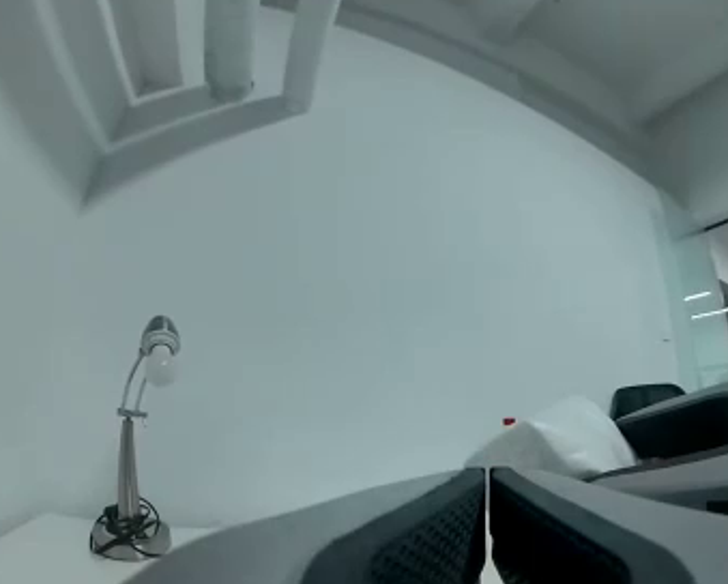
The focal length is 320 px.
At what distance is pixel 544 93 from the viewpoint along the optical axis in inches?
66.02

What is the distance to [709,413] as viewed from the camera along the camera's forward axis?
101 millimetres

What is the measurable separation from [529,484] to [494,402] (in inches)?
35.60

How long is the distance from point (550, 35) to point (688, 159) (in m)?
1.51

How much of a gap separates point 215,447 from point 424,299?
2.095ft

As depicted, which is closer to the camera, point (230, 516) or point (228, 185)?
point (230, 516)

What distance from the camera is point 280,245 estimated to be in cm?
87.3

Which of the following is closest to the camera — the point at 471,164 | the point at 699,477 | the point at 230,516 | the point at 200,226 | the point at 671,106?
the point at 699,477

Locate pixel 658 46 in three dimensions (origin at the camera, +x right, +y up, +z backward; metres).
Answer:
(1.904, 1.903, -1.383)

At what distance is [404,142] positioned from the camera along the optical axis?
1065 mm

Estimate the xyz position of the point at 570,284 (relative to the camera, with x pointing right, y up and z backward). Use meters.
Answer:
(0.786, 0.039, -1.082)

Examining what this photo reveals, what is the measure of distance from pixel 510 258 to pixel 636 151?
2.10 meters

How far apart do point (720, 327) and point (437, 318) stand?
217.8cm

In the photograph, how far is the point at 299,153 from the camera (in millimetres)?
961

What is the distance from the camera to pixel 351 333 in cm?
84.9

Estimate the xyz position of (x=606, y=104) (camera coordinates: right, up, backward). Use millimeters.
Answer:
(1739, 1545, -1849)

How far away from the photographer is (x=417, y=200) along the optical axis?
100.9cm

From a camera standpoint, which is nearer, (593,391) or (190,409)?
(190,409)

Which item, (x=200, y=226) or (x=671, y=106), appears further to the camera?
(x=671, y=106)

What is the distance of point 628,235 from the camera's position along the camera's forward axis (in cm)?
129.4

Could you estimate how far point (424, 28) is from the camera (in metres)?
1.51

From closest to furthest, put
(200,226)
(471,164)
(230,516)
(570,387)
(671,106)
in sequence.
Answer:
(230,516) < (200,226) < (570,387) < (471,164) < (671,106)

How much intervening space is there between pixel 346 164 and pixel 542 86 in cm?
160.8
